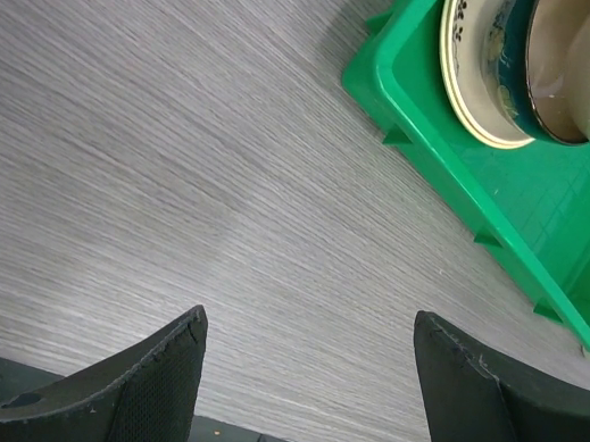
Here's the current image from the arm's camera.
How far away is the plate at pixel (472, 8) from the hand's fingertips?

My estimate: 251 millimeters.

